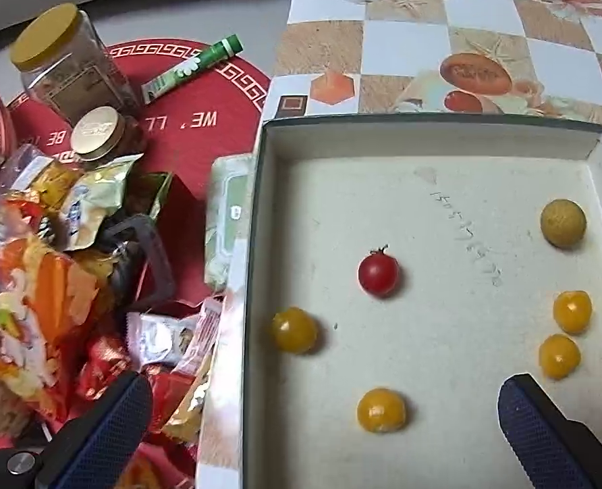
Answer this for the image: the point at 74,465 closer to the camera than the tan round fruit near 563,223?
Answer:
yep
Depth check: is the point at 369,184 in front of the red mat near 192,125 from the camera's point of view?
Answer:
yep
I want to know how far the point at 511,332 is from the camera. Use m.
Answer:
About 0.190 metres.
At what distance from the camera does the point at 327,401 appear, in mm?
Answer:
Roughly 191 millimetres from the viewpoint.
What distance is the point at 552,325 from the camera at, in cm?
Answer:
It's about 18.7 centimetres away.
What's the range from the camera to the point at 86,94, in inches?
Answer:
Approximately 18.0 inches.
